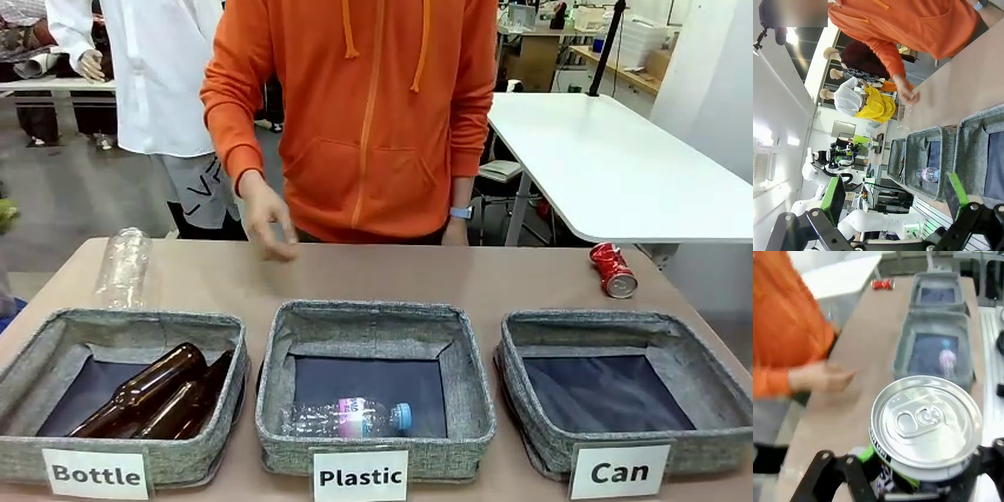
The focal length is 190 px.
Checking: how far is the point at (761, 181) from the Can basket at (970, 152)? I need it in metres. 3.265
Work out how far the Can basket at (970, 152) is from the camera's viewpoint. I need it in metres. 0.452
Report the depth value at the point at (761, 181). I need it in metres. 2.679
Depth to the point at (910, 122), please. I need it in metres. 1.105
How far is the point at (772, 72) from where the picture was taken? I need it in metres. 2.599
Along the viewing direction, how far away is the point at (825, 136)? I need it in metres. 5.491
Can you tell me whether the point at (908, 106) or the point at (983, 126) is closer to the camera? point at (983, 126)
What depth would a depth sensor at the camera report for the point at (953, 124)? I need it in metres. 0.626
